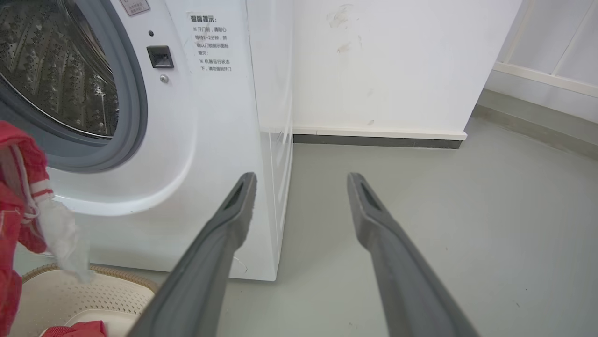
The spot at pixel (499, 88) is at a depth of 127.6 centimeters.
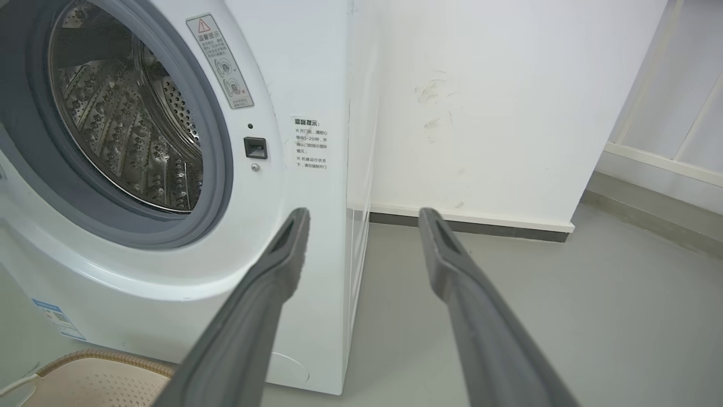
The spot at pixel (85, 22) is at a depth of 42.8 centimeters.
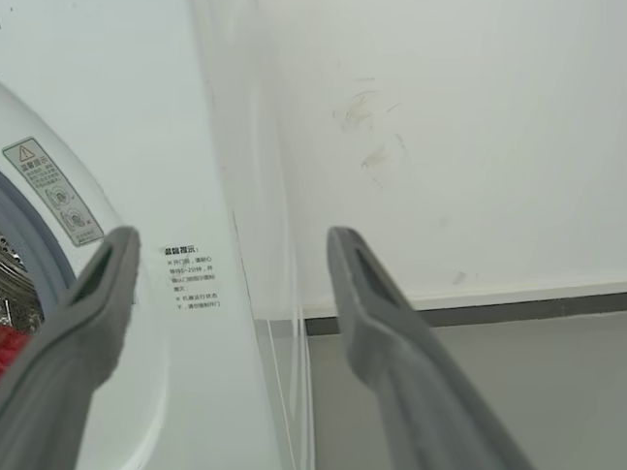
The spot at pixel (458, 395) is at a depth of 7.6 centimeters.
